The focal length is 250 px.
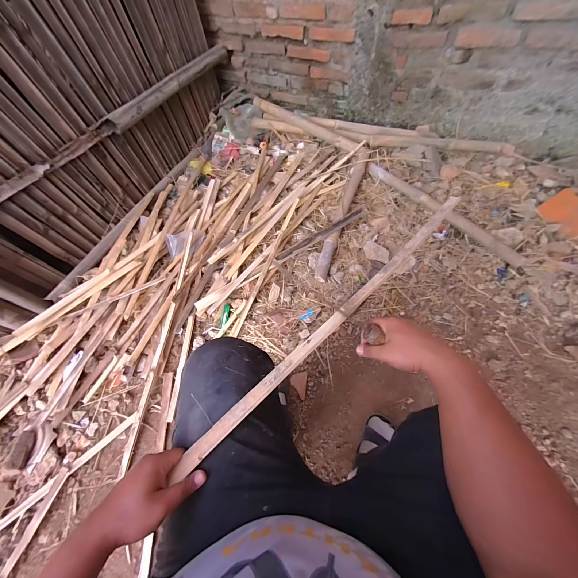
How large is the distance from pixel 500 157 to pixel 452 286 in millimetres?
737

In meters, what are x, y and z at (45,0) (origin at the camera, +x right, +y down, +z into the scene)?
(-0.691, -0.821, 0.721)

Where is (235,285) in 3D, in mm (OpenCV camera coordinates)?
(-191, -11, 915)

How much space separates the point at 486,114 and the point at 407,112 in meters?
0.33

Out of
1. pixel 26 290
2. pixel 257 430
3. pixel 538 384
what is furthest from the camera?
pixel 26 290

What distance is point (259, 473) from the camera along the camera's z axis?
0.38m

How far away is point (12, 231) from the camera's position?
80.4 cm

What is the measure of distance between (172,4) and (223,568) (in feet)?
5.51

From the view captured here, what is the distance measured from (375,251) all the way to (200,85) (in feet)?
4.01

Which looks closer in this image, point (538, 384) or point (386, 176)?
point (538, 384)

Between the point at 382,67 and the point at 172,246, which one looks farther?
the point at 382,67

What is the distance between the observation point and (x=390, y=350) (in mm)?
392

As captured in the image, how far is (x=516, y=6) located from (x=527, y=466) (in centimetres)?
142.8

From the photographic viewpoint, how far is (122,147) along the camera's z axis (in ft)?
3.35

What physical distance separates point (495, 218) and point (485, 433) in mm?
955

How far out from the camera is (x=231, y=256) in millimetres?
1000

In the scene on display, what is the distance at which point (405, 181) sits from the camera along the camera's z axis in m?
1.09

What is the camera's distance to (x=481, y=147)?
114.7 centimetres

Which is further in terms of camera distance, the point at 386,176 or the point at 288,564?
the point at 386,176

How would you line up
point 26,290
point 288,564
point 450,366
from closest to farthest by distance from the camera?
point 288,564, point 450,366, point 26,290

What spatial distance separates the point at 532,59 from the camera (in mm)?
966

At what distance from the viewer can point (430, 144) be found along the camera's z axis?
42.82 inches

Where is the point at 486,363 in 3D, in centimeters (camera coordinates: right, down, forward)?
(60.9, 23.0, 78.1)
